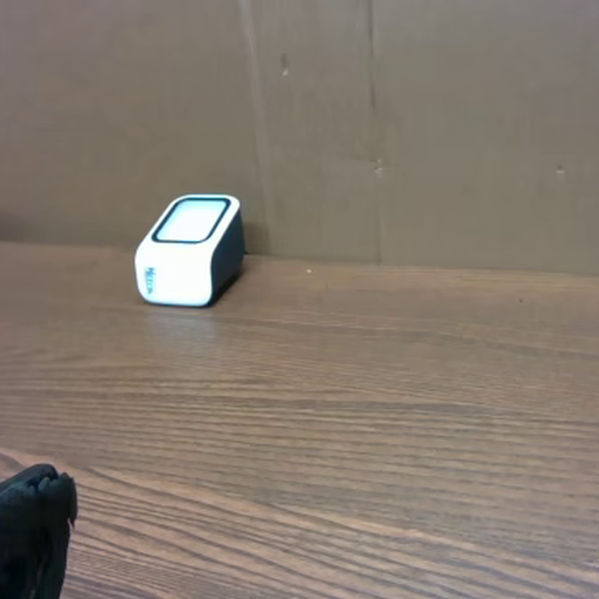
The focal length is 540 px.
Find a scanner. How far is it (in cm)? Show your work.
Location: (190, 250)
Edges: (137, 251), (245, 251)
Size in the image = 245 - 137 = 108 px
Real size ≈ 11.8 cm
Depth = focal length × real size / size in the image = 540 × 11.8 / 108 = 59.0 cm
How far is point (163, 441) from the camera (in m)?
0.386
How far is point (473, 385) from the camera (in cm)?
42.4
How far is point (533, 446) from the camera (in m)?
0.359
